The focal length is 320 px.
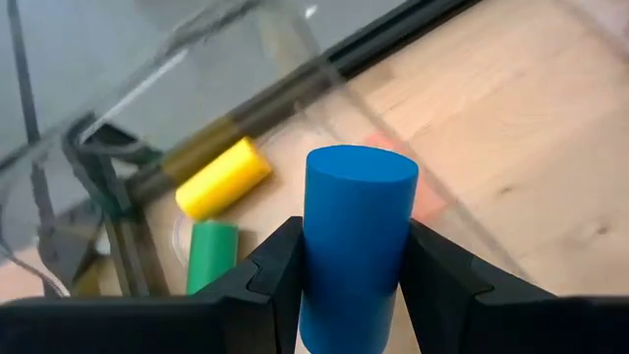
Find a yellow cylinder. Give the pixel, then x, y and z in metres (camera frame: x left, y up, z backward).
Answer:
(222, 177), at (0.061, 0.002, -0.207)

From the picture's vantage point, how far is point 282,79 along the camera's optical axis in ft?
0.747

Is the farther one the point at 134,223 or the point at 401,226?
the point at 134,223

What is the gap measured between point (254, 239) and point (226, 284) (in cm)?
15.7

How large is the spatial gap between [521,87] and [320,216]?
192 millimetres

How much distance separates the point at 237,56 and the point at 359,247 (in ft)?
0.758

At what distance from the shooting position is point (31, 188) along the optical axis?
0.269 meters

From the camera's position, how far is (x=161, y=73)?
0.283m

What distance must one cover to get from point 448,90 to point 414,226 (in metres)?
0.153

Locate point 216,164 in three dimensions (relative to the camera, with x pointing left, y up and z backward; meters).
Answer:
(0.066, 0.010, -0.209)

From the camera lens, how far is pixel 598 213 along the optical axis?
0.572 feet

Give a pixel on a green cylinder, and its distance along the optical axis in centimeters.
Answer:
[211, 254], 18.9 centimeters

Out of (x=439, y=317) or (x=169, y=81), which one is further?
(x=169, y=81)

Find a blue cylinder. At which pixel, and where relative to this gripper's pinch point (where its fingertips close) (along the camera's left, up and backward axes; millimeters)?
(356, 211), offset (1, 12, 34)

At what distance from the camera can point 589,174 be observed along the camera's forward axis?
0.181 metres

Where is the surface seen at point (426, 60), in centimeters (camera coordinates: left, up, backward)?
(-7.7, 8.5, -22.4)

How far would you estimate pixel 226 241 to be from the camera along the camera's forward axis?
19.4 centimetres

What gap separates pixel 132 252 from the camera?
224mm

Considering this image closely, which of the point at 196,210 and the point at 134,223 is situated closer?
the point at 196,210

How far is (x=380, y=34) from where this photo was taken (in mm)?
221
